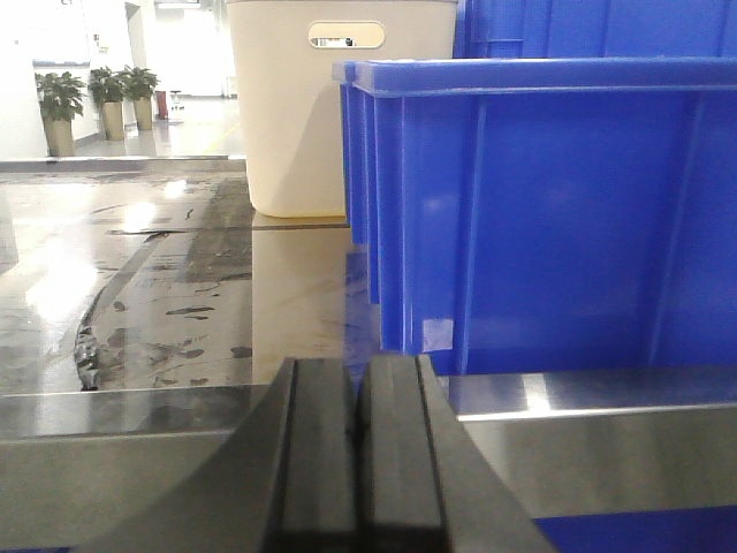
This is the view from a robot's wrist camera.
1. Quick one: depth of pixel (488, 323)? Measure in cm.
About 28.6cm
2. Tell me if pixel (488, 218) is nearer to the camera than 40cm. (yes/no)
Yes
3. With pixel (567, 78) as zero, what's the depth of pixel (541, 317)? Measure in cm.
About 4.4cm
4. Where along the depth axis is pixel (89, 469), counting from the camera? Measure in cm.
About 24.6cm
